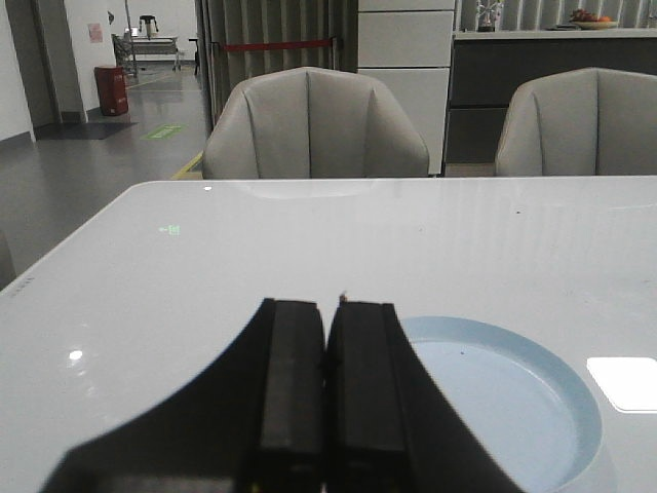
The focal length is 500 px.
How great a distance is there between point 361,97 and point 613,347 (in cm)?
83.7

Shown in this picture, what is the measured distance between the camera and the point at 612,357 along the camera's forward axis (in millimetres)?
421

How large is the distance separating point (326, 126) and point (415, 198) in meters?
0.432

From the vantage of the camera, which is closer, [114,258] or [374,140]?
[114,258]

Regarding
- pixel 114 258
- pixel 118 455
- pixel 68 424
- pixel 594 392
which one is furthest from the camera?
pixel 114 258

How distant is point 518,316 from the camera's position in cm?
48.2

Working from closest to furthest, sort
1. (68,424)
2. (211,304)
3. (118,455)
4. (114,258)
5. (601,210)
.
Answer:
(118,455) < (68,424) < (211,304) < (114,258) < (601,210)

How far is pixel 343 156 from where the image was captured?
116.7 cm

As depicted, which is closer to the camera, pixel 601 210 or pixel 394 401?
pixel 394 401

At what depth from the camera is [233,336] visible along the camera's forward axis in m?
0.456

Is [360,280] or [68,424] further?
[360,280]

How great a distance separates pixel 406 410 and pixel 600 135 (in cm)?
116.4

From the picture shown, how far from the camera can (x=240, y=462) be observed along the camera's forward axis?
65 mm

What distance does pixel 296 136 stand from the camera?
117.2cm

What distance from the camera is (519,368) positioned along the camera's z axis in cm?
41.2

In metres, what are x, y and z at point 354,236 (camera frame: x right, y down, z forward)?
(0.034, 0.017, 0.666)

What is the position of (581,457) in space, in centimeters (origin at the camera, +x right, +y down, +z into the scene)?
(16.3, 15.1, 32.7)

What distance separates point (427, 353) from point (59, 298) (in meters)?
0.376

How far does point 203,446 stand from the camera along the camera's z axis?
2.64 inches

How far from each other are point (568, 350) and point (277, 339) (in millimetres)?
405

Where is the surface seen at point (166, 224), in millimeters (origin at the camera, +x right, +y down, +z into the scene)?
(-231, 1, 718)

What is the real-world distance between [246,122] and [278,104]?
89mm

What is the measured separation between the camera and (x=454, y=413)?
0.080m
